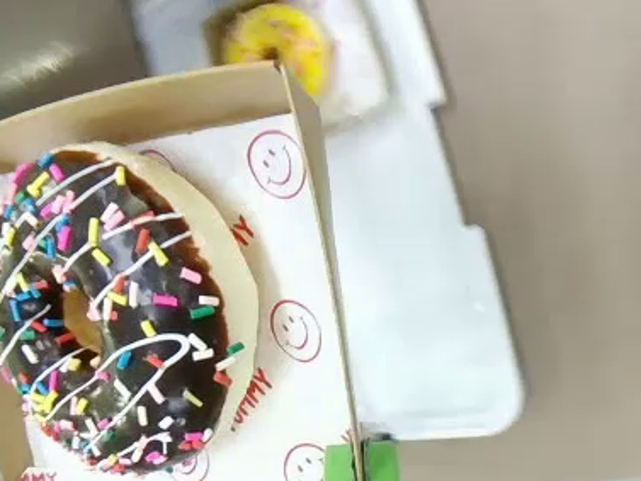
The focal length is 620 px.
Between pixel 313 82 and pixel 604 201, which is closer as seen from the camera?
pixel 604 201

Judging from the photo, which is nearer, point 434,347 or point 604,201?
point 604,201

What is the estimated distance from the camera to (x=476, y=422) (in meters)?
0.506

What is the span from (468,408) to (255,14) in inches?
15.04

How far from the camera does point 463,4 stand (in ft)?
1.457

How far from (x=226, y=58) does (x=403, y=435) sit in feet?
1.211

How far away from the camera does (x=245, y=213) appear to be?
17.4 centimetres

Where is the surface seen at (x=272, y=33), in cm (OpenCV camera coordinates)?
(-4.0, -17.0, 48.4)

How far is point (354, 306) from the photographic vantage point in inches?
21.46

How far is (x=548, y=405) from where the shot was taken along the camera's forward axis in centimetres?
49.5

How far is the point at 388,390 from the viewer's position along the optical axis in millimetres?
543

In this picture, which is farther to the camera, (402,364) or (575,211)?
(402,364)

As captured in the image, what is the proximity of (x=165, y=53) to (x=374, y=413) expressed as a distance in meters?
0.397

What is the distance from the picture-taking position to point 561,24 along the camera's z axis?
41.5 cm

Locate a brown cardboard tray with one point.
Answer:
[288, 439]

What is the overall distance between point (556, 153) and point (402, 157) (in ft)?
0.404

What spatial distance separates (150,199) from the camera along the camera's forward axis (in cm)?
15.2

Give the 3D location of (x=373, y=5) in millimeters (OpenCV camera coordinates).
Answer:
(40, -185, 460)
